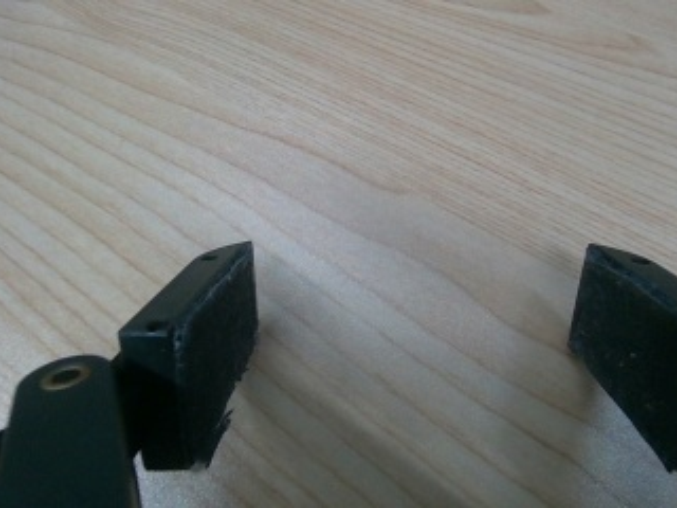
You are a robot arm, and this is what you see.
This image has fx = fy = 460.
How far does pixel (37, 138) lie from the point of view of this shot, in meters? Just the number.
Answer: 0.140
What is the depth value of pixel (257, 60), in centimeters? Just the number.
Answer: 15.1
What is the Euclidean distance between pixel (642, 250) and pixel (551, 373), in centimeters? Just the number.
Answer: 4.2
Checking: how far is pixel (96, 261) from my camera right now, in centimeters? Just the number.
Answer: 12.0
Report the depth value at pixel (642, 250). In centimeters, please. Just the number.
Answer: 11.1
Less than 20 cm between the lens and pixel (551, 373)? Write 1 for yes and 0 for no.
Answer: 1
